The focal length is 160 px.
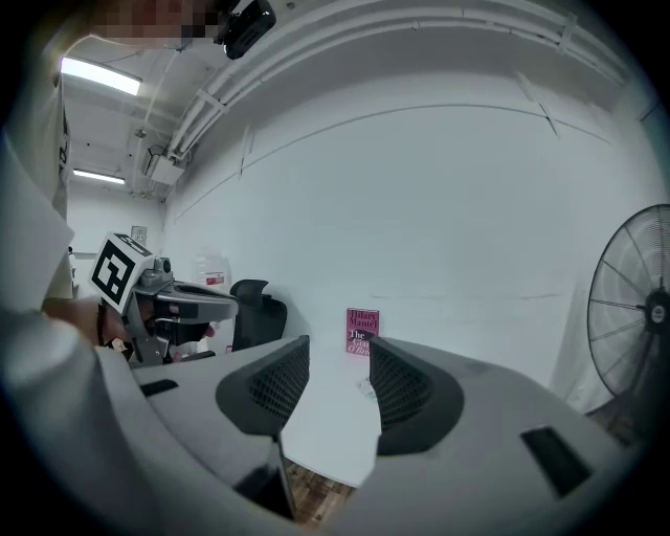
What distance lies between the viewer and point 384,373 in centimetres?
8.8

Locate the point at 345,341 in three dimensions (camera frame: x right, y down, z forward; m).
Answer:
(0.047, 0.422, 0.817)

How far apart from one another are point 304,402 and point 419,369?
61.4cm

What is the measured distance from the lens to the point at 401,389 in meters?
0.07

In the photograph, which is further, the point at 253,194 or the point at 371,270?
the point at 253,194

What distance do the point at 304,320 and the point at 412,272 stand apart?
0.68 meters

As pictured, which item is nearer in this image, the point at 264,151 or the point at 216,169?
the point at 264,151

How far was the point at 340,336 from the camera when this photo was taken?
831 mm

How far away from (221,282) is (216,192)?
43.85 inches

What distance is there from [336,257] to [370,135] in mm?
749

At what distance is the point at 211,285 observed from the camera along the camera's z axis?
1.12 meters

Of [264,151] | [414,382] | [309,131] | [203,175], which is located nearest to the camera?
[414,382]

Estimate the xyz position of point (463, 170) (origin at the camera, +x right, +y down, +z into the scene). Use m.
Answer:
(0.610, -0.462, 0.576)

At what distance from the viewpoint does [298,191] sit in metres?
0.96

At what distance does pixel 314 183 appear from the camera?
911mm

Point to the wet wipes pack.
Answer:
[365, 388]

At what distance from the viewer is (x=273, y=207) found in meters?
1.05

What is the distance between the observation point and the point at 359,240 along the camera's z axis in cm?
79.4
